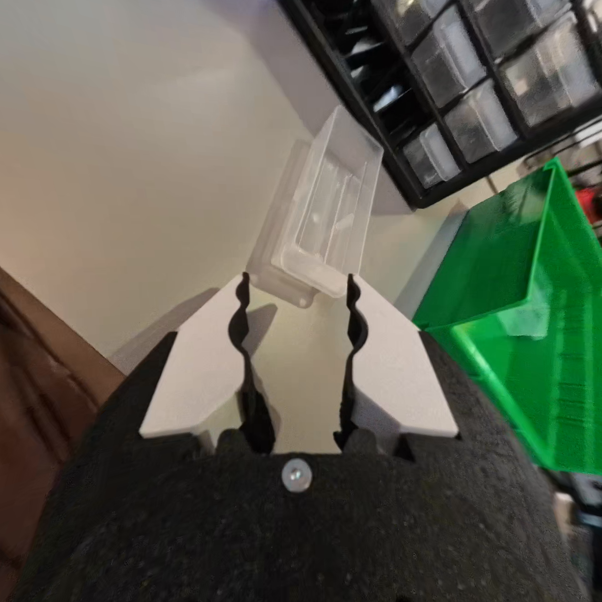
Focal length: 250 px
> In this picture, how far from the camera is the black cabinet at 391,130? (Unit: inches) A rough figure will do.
~11 in
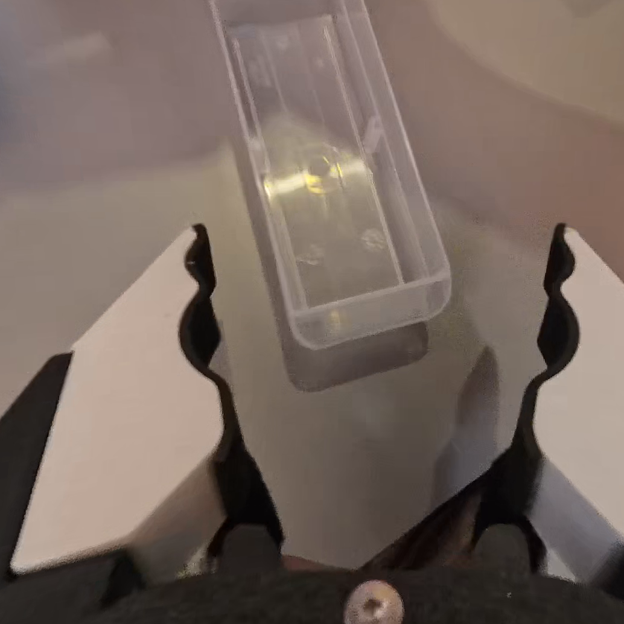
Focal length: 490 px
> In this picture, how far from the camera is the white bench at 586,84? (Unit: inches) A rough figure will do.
~8 in
